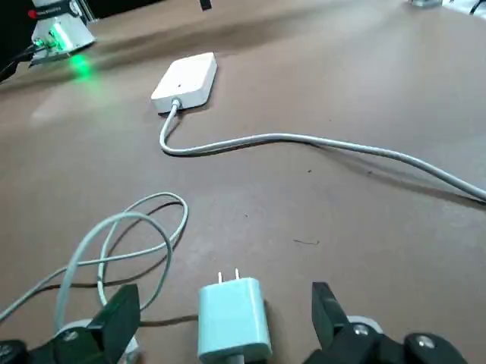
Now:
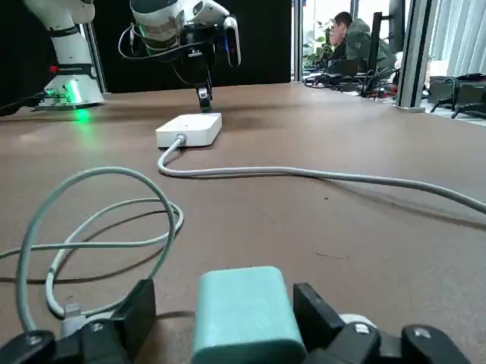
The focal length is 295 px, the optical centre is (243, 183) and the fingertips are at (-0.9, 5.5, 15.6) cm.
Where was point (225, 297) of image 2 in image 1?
[216, 308]
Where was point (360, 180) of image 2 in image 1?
[343, 147]
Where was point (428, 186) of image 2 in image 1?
[401, 158]
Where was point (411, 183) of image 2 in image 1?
[390, 154]
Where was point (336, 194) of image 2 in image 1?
[320, 163]
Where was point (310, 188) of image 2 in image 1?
[297, 157]
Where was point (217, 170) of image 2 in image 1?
[213, 145]
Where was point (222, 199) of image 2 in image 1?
[219, 181]
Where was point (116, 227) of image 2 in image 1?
[134, 229]
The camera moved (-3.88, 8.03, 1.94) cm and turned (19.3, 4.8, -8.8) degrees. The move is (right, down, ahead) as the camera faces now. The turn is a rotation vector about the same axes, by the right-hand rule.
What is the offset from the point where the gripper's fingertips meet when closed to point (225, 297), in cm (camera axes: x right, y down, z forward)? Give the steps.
Same point in image 1: (216, 308)
Lens distortion: small
Corrected for the turn = (216, 308) rotated by (-19.3, -4.8, 8.8) degrees = (148, 444)
Disparity in y = 444 - 297 = 147 px
Pixels from centre = 444 - 183 = 261 px
Depth = (focal length × move down - pixels from centre × move ahead) / disparity = (295 × 8.03 - 261 × 1.94) / 147 = (2368.85 - 506.34) / 147 = 1862.51 / 147 = 12.7 cm
Right of the camera = (x - centre x) × depth / focal length = (225 - 243) × 12.7 / 295 = -0.8 cm
Down from the camera = (y - centre y) × depth / focal length = (297 - 183) × 12.7 / 295 = 4.9 cm
Offset = (right, down, depth) - fingertips = (-0.8, 4.9, 12.7) - (-0.9, 5.5, 15.6) = (0.1, -0.6, -2.9) cm
Would the fingertips close on that exact spot? maybe
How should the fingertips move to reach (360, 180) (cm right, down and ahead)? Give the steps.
Same point in image 1: (343, 147)
Lens distortion: small
Corrected for the turn = (343, 147) rotated by (-19.3, -4.8, 8.8) degrees = (315, 261)
Disparity in y = 261 - 180 = 81 px
Pixels from centre = 261 - 183 = 78 px
Depth = (focal length × move down - pixels from centre × move ahead) / disparity = (295 × 8.03 - 78 × 1.94) / 81 = (2368.85 - 151.32) / 81 = 2217.53 / 81 = 27.4 cm
Right of the camera = (x - centre x) × depth / focal length = (360 - 243) × 27.4 / 295 = 10.9 cm
Down from the camera = (y - centre y) × depth / focal length = (180 - 183) × 27.4 / 295 = -0.3 cm
Offset = (right, down, depth) - fingertips = (10.9, -0.3, 27.4) - (-0.9, 5.5, 15.6) = (11.8, -5.8, 11.8) cm
Would the fingertips close on that exact spot? no
